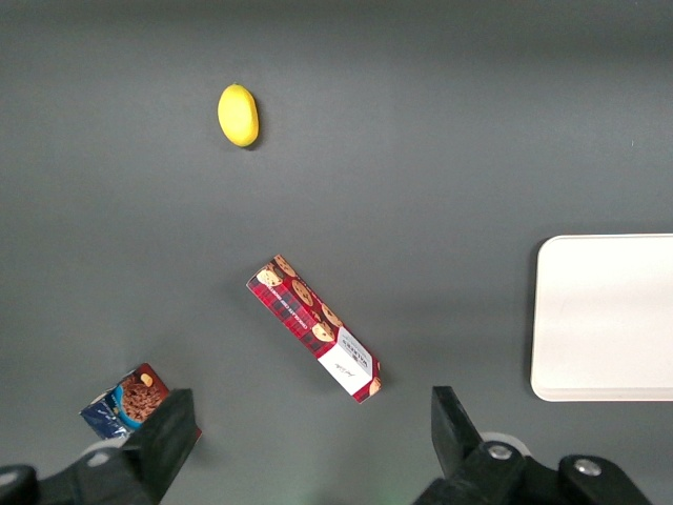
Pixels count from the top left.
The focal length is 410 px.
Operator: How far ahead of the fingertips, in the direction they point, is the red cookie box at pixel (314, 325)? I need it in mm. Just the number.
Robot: 371
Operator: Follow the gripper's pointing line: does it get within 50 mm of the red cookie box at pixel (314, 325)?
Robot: no
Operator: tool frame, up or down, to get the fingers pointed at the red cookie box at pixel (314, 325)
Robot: down
